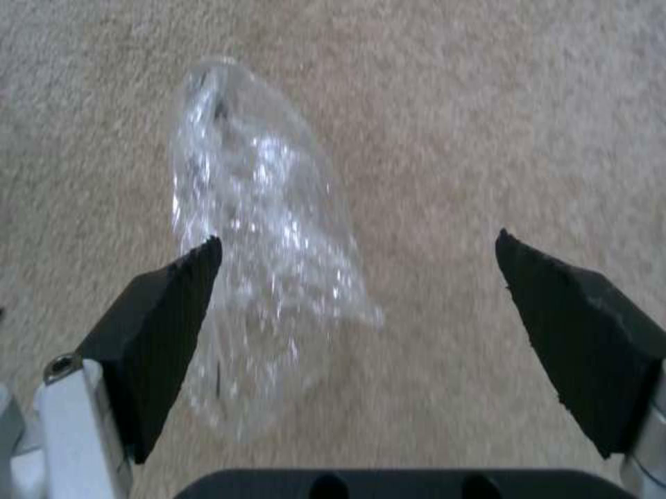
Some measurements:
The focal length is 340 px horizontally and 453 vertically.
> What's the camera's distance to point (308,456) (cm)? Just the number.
18.6
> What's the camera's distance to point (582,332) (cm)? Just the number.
8.5
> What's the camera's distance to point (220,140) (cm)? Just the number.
19.8
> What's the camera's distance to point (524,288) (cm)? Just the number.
10.8
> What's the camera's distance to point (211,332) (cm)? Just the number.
19.2
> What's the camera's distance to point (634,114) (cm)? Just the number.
24.5
